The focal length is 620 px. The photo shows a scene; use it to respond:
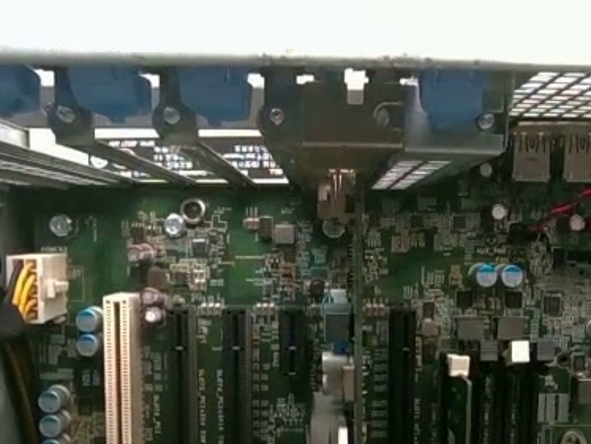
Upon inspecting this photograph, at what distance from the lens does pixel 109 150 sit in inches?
5.65

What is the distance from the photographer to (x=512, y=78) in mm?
124

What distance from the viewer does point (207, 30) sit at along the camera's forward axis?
8.4 centimetres

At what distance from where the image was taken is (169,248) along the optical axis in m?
0.23

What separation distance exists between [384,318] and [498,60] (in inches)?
6.24

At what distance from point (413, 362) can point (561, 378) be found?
59 mm

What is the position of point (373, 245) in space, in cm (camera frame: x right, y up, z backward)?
(2.9, -0.9, -23.1)

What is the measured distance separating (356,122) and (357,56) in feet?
0.13

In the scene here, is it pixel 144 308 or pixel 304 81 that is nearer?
pixel 304 81

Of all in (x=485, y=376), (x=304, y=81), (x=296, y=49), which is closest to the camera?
(x=296, y=49)

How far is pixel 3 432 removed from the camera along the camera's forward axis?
0.22 meters

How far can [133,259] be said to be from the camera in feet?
0.74

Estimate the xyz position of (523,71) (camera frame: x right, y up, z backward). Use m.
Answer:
(0.031, 0.020, -0.084)

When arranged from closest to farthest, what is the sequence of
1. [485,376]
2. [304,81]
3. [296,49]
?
[296,49]
[304,81]
[485,376]

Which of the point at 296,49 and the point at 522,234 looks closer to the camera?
the point at 296,49

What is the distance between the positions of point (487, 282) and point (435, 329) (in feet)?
0.09

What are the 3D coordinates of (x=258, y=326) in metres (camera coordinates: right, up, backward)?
(-0.014, -0.039, -0.233)

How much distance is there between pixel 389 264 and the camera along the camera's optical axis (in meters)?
0.23

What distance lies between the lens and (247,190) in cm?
23.4

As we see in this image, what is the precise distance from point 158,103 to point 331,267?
0.12 metres

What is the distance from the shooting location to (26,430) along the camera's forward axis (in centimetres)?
23.2

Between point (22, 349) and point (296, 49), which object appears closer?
point (296, 49)

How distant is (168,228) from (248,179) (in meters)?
0.04
